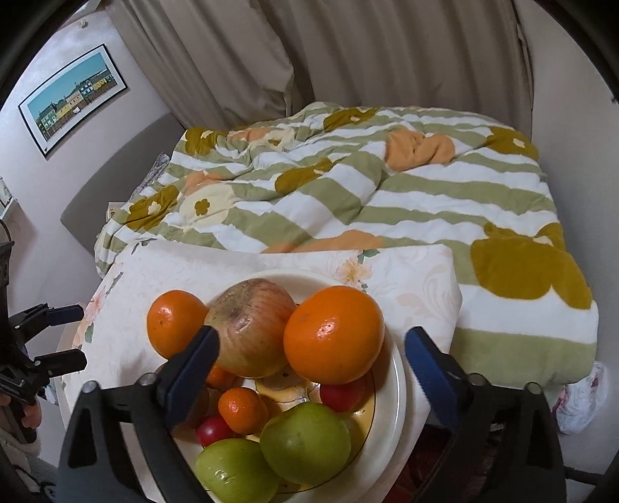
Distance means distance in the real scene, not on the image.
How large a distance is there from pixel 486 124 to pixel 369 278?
0.85 m

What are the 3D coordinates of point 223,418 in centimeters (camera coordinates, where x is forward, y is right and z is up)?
(14.1, -6.5, -11.4)

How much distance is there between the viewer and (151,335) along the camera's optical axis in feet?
0.50

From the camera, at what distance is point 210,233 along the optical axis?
662mm

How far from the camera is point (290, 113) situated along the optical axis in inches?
43.61

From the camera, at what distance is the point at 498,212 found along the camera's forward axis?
38.0cm

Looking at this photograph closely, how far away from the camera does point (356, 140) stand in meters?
0.72

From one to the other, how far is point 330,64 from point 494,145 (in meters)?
0.85

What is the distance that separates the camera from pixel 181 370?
0.235ft

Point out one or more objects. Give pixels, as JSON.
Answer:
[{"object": "grey headboard", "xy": [112, 182]}, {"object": "pale wall", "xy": [23, 193]}]

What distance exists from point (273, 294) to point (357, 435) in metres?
0.11

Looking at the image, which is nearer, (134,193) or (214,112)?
(134,193)

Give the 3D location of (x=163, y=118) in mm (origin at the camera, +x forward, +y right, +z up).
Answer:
(1226, -1058, 1053)

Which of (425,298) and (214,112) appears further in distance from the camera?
(214,112)

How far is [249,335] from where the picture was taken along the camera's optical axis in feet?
0.43

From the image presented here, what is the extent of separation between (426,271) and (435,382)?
12.0 cm

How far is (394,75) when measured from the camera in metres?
0.80

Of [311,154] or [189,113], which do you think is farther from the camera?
[189,113]
